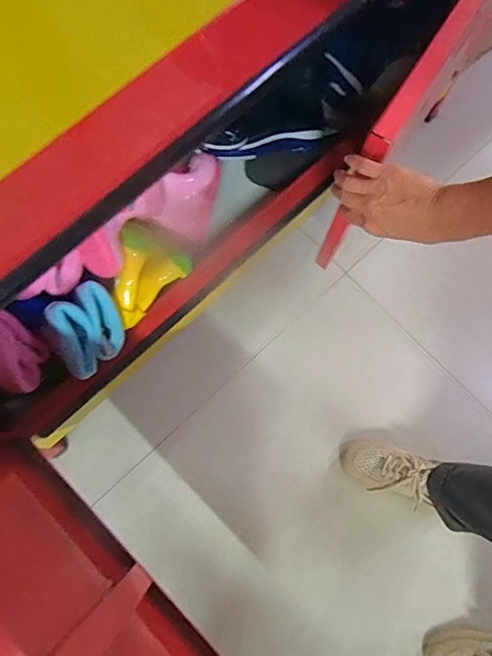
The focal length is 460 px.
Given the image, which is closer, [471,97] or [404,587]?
[404,587]

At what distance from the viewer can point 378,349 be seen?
3.377 feet

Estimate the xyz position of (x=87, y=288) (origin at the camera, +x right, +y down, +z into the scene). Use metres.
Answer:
(-0.246, -0.061, 0.715)

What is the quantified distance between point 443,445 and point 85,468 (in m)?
0.737

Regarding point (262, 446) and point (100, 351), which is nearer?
point (100, 351)

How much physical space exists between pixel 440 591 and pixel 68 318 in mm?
880

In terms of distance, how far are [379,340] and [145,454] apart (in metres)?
0.562

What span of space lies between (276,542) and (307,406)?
285mm

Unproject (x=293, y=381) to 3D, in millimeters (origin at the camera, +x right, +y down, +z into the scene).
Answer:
(105, 118, 1010)

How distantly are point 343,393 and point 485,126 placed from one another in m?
0.793

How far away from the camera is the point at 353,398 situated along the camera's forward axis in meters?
1.011

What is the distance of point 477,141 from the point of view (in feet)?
3.952

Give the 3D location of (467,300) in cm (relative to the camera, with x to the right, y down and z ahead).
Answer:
(52.1, -6.5, 108.7)

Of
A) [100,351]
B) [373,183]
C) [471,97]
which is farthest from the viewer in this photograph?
[471,97]

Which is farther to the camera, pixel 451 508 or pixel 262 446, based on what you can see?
pixel 262 446

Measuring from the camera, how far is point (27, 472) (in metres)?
0.695

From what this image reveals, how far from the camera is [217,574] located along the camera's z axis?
89.9 cm

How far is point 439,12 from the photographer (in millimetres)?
913

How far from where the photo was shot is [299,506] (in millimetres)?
969

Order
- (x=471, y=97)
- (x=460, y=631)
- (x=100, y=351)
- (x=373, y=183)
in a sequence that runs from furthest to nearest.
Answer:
1. (x=471, y=97)
2. (x=460, y=631)
3. (x=100, y=351)
4. (x=373, y=183)

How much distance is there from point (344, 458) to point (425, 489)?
0.518 feet

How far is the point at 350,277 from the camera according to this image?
1.054 metres

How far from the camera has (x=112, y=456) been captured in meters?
0.941
